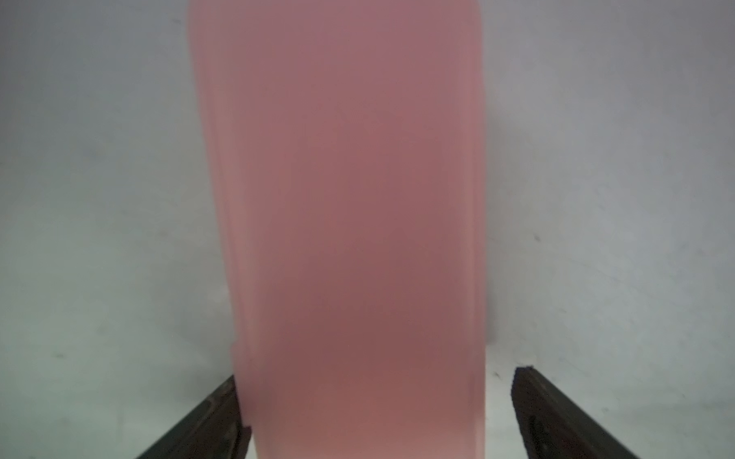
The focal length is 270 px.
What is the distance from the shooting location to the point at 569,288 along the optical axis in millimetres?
102

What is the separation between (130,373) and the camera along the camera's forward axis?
90mm

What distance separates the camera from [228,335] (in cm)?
9.1

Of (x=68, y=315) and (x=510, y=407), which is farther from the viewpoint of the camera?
(x=510, y=407)

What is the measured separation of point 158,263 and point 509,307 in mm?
118

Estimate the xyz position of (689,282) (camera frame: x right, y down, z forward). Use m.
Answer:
(0.130, 0.020, 0.107)

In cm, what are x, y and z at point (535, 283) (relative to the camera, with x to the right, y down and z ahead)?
(6.2, 1.9, 10.0)

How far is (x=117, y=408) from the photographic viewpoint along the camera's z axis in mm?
92

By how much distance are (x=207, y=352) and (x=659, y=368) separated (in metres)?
0.179

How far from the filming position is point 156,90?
0.077m

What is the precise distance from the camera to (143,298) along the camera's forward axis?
8.6 centimetres

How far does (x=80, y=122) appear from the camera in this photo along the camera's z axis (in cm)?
7.6

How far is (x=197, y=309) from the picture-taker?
8.9 centimetres

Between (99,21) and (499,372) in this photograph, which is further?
(499,372)

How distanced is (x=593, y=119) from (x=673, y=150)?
3.6cm

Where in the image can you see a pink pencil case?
(345,233)

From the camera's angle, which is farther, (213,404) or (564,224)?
(564,224)

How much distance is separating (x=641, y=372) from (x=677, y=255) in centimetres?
4.9
